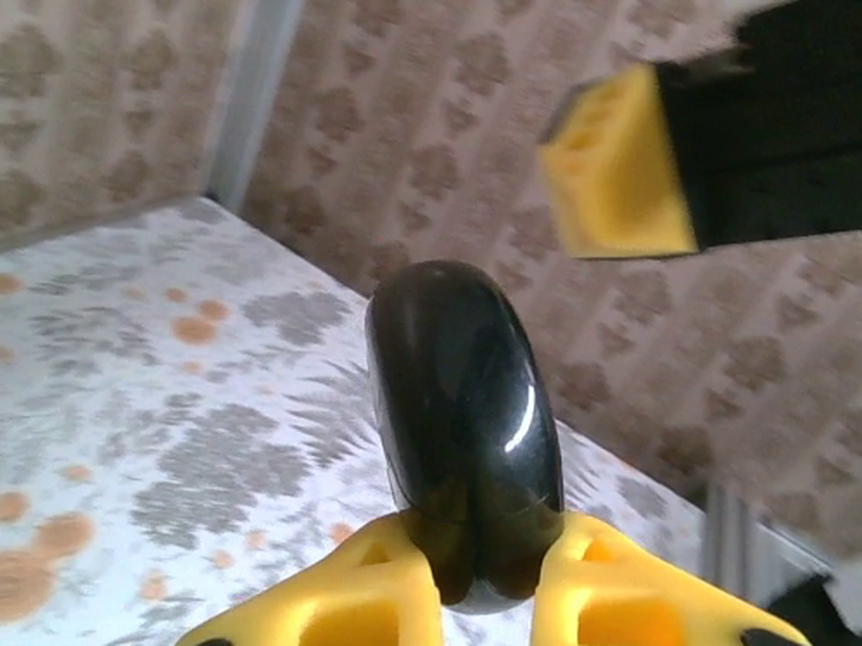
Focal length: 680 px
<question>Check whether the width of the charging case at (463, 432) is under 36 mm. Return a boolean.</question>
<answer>true</answer>
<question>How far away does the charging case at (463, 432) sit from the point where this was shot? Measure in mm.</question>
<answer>~74 mm</answer>
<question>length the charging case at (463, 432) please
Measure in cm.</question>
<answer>~4.5 cm</answer>
